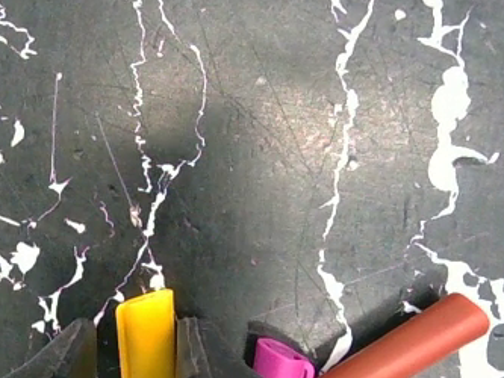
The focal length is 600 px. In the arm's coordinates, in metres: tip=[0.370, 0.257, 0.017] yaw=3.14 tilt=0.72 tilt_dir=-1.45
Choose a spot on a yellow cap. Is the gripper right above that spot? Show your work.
Yellow cap: at (144, 318)
Going straight down, the gripper lands at: (135, 329)
Error right in the image ≈ 0.003 m
Error up in the image ≈ 0.004 m
Image right, in the arm's axes = (cos(yaw), sin(yaw)) = (cos(3.14), sin(3.14)) = (-1.000, 0.002)
Image up, in the arm's axes = (-sin(yaw), cos(yaw)) = (-0.002, -1.000)
Move = error right × image right + error up × image up = 0.003 × (-1.000, 0.002) + 0.004 × (-0.002, -1.000) = (-0.003, -0.004) m
New position = tip + move = (0.370, 0.257) + (-0.003, -0.004) = (0.367, 0.253) m
Distance to move = √((-0.003)² + (-0.004)²) = 0.005 m
Lined up (within 0.02 m)? 0.005 < 0.02, so yes
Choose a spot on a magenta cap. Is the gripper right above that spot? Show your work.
Magenta cap: at (282, 366)
Going straight down, the gripper lands at: (135, 329)
Error right in the image ≈ 0.036 m
Error up in the image ≈ -0.006 m
Image right, in the arm's axes = (cos(yaw), sin(yaw)) = (cos(3.14), sin(3.14)) = (-1.000, 0.002)
Image up, in the arm's axes = (-sin(yaw), cos(yaw)) = (-0.002, -1.000)
Move = error right × image right + error up × image up = 0.036 × (-1.000, 0.002) + (-0.006) × (-0.002, -1.000) = (-0.036, 0.006) m
New position = tip + move = (0.370, 0.257) + (-0.036, 0.006) = (0.334, 0.263) m
Distance to move = √((-0.036)² + 0.006²) = 0.036 m
Lined up (within 0.02 m)? 0.036 ≥ 0.02, so no
